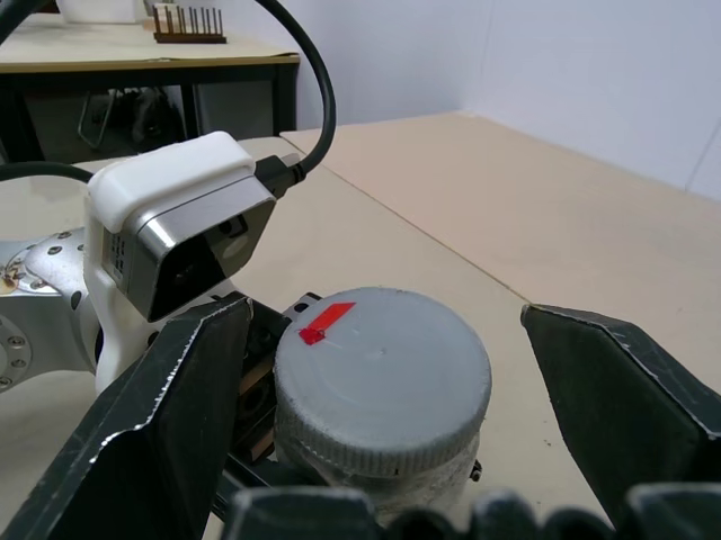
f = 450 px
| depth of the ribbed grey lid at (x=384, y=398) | 9 centimetres. |
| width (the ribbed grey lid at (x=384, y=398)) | 4 centimetres. |
